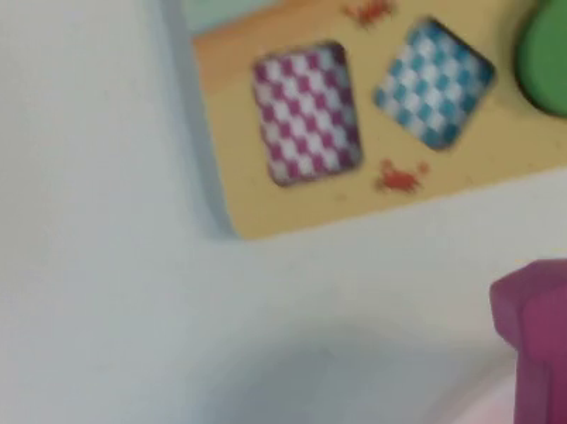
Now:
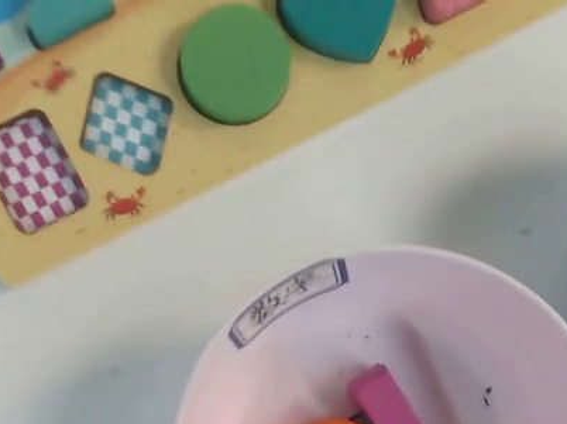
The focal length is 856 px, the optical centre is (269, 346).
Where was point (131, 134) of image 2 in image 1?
[432, 96]
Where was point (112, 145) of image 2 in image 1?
[405, 103]
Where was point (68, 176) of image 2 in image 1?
[343, 128]
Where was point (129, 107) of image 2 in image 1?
[439, 63]
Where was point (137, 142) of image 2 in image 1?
[435, 107]
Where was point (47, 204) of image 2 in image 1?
[308, 154]
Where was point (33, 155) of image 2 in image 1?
[310, 92]
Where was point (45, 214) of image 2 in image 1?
[303, 165]
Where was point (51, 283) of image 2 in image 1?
[288, 245]
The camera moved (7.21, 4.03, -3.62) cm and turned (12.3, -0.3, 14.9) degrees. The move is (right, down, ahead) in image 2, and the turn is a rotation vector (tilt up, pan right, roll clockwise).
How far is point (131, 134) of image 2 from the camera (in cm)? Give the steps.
Match in image 1: (432, 96)
Lens distortion: small
With the camera's turn undone = (432, 96) rotated by (-12.3, 0.3, -14.9) degrees = (386, 252)
Shift in x = 386 − 131 = 255 px
Pixels from centre = 386 − 269 = 117 px
Depth = (focal length × move right − pixels from centre × move ahead) / shift = (856 × 7.21 − 117 × (-3.62)) / 255 = (6171.76 − (-423.54)) / 255 = 6595.3 / 255 = 25.9 cm
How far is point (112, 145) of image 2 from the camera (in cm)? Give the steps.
Match in image 1: (405, 103)
Lens distortion: small
With the camera's turn undone = (405, 103) rotated by (-12.3, 0.3, -14.9) degrees = (363, 265)
Shift in x = 363 − 112 = 251 px
Pixels from centre = 363 − 269 = 94 px
Depth = (focal length × move right − pixels from centre × move ahead) / shift = (856 × 7.21 − 94 × (-3.62)) / 251 = (6171.76 − (-340.28)) / 251 = 6512.04 / 251 = 25.9 cm
